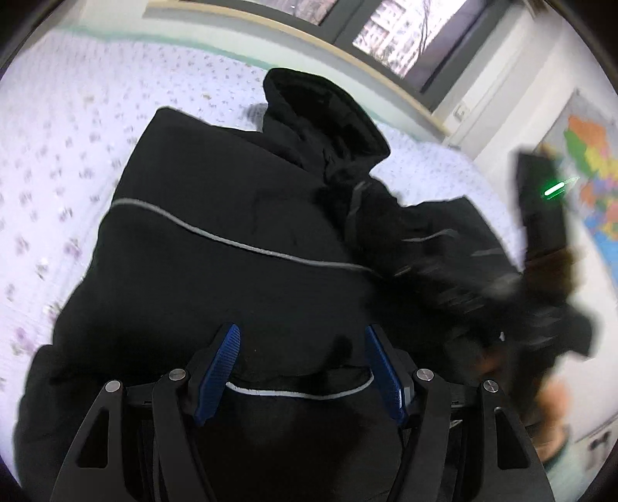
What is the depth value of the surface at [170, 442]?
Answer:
4.1 cm
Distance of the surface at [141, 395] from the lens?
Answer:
6.1 cm
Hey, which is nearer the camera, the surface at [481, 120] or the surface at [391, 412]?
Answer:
the surface at [391, 412]
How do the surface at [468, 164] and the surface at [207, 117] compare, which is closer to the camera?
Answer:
the surface at [207, 117]
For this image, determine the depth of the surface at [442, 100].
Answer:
87.3 cm
